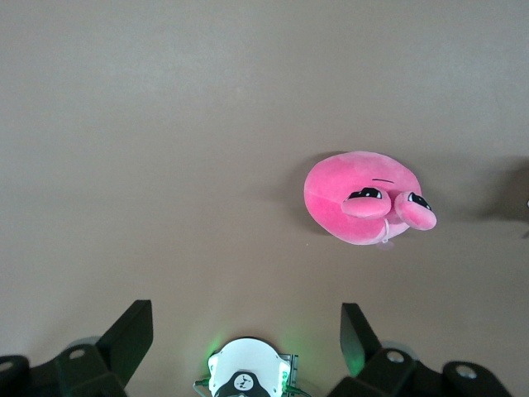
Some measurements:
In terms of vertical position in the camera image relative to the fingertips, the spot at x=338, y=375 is further down.
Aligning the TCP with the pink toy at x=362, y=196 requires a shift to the right.
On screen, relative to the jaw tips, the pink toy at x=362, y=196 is higher.
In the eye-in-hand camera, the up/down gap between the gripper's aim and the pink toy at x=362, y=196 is 46 mm up.
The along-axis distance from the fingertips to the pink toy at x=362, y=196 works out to 273 mm.
